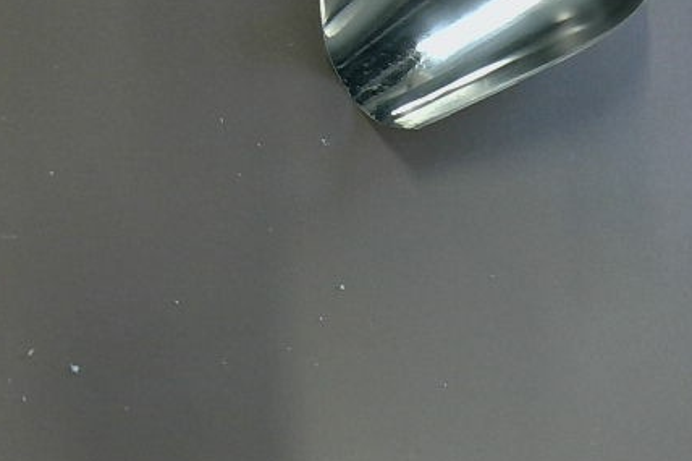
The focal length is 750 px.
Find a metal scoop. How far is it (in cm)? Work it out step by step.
Location: (450, 5)
Endpoints: (322, 20), (623, 20)
Size in the image = 623 - 322 = 301 px
True size ≈ 12.0 cm
Distance from the camera = focal length * true size / size in the image = 750 * 12.0 / 301 = 29.9 cm
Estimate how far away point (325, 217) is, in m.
0.32
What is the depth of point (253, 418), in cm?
32.1
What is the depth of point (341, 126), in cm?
32.0
